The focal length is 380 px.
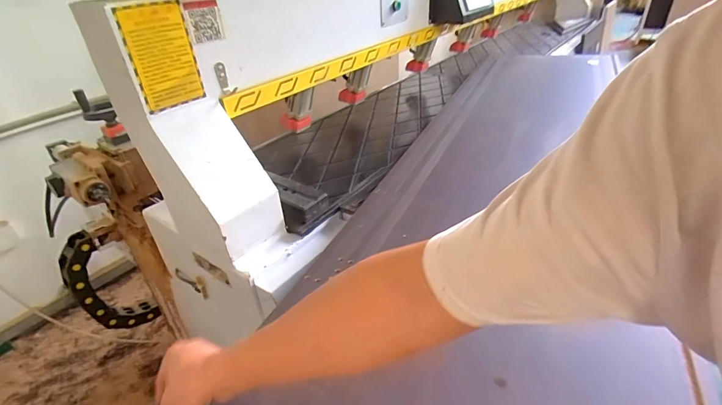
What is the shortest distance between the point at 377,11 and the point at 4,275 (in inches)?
70.00

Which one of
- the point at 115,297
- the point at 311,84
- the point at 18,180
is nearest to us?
the point at 311,84

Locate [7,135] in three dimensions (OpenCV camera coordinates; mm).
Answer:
(-1312, -248, 1409)

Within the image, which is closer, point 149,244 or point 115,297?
point 149,244

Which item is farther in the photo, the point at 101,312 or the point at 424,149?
the point at 101,312

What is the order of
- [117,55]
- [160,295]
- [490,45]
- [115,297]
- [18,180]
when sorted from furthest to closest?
[490,45], [115,297], [18,180], [160,295], [117,55]

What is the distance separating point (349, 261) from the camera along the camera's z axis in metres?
0.706

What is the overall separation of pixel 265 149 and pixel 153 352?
1063mm

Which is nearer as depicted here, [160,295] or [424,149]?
[424,149]

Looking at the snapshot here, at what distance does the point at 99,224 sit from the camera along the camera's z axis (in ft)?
4.055

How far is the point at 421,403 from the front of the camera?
18.67 inches

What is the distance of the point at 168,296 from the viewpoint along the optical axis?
49.85 inches

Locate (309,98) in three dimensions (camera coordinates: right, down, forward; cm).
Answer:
(-15.0, -30.3, 110.4)

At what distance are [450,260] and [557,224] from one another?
7.9cm

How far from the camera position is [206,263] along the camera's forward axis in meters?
0.863

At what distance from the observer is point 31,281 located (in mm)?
1613

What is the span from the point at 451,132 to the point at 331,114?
46.7 cm

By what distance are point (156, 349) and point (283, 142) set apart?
1097mm

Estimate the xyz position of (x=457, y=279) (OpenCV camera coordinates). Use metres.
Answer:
(0.068, 0.054, 0.267)

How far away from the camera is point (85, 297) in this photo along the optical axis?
126.3cm

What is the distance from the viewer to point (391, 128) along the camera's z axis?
4.350ft

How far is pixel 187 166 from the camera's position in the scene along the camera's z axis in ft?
2.330

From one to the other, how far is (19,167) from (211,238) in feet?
4.043
